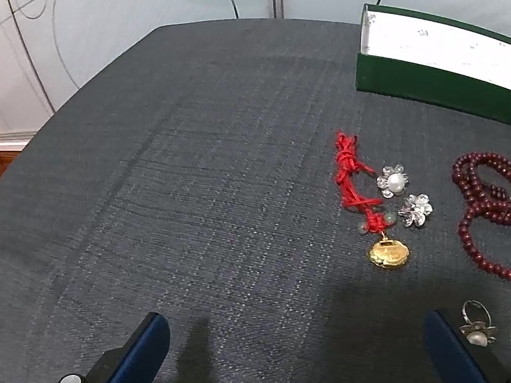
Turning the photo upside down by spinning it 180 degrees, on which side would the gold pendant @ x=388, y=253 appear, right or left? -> Left
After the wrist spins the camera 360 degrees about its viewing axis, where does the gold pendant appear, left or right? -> Right
